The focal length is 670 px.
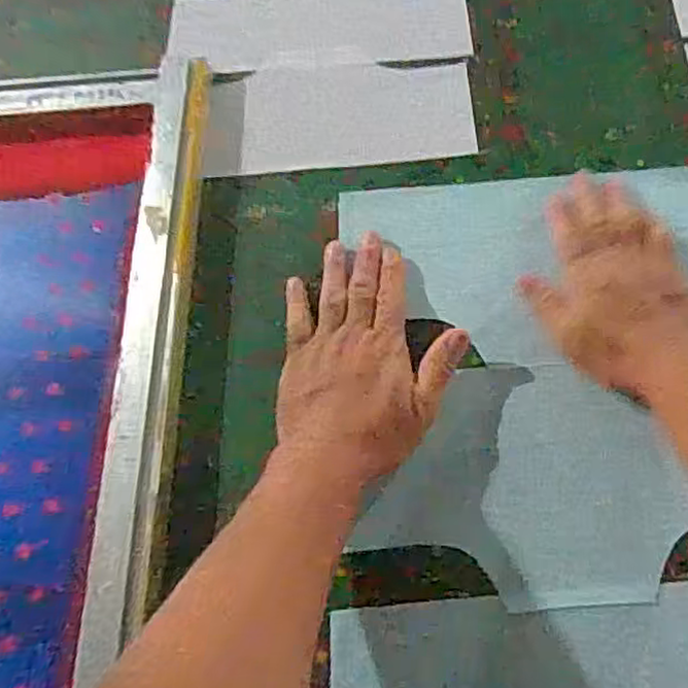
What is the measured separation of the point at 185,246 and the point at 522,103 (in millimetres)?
324

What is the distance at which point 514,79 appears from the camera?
59.9 cm

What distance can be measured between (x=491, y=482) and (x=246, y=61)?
45.0 cm

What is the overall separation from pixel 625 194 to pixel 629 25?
0.206 m

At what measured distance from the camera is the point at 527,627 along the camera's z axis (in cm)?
46.1

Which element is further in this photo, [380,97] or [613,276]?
[380,97]

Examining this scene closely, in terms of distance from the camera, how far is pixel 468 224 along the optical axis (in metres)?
0.561

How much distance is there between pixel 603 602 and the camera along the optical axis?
455mm

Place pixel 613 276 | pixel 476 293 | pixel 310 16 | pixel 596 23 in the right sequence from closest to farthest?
1. pixel 613 276
2. pixel 476 293
3. pixel 596 23
4. pixel 310 16

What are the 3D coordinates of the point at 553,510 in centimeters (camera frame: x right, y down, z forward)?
(14.9, 11.7, 47.8)

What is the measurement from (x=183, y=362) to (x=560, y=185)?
0.335 metres

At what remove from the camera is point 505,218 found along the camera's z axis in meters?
0.554

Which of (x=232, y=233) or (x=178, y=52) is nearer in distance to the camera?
(x=232, y=233)

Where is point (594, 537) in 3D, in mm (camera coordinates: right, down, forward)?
(174, 133, 467)

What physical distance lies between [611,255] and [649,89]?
0.197 meters

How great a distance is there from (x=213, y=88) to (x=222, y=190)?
0.111m

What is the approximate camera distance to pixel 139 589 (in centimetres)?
49.1

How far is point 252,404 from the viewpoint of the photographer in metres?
0.538

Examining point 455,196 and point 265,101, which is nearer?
point 455,196

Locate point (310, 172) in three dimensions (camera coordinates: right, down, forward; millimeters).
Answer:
(-30, -155, 608)

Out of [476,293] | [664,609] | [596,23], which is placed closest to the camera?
[664,609]

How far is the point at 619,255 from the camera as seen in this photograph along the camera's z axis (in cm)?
49.9

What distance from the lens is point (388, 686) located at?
0.463m
